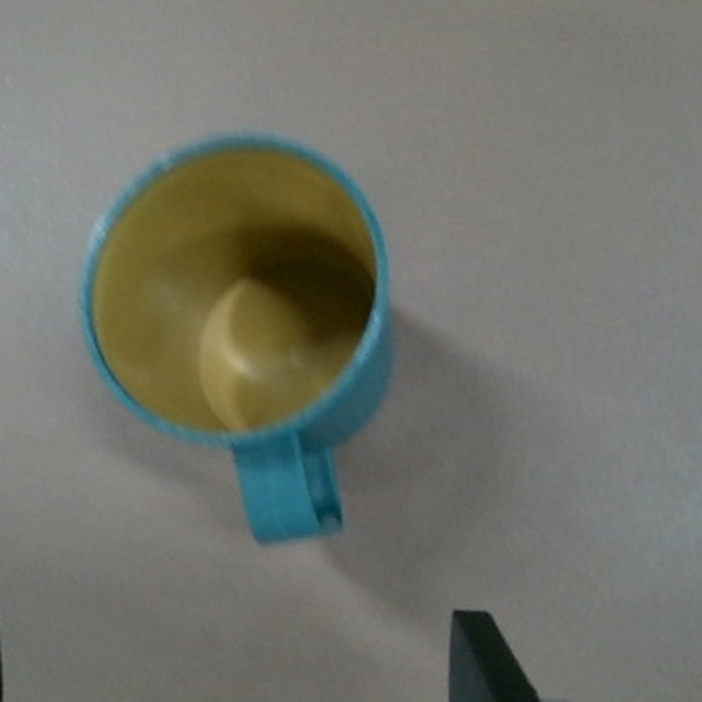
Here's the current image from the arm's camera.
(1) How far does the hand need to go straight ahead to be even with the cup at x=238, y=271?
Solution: 5.3 in
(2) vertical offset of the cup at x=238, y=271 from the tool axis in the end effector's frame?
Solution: 3.4 in up
